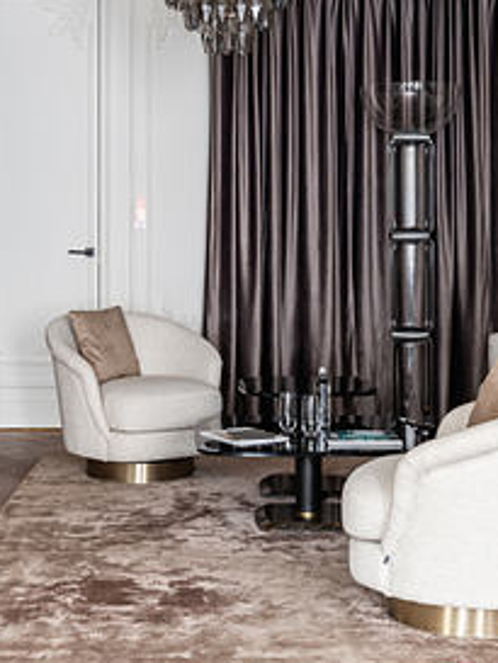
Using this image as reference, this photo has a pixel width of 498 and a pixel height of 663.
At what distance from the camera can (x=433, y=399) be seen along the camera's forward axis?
678 centimetres

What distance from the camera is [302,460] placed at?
4698 millimetres

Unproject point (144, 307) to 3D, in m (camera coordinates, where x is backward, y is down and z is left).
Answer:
(-6.74, -0.14, 0.59)

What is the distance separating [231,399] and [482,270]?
5.11 feet

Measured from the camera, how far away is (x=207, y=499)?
5.12 meters

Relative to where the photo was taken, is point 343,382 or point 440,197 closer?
point 343,382

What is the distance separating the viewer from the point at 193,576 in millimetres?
4042

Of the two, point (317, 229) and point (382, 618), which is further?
point (317, 229)

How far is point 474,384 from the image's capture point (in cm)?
675

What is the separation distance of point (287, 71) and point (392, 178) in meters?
0.83

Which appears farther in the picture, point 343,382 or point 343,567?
point 343,382

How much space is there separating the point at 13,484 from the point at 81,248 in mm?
1756

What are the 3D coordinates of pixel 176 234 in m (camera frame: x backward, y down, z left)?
(-6.74, -0.55, 0.41)

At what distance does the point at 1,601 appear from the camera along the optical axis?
3739 millimetres

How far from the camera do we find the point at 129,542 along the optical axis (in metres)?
4.43

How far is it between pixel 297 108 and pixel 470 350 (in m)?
1.65

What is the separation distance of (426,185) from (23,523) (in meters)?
3.05

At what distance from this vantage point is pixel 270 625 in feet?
11.8

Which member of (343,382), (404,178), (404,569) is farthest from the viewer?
(404,178)

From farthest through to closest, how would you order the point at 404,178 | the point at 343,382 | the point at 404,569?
the point at 404,178 → the point at 343,382 → the point at 404,569

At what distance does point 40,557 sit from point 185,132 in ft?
10.3

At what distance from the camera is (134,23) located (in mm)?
6596

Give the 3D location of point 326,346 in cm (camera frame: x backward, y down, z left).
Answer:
(-668, 7, -43)
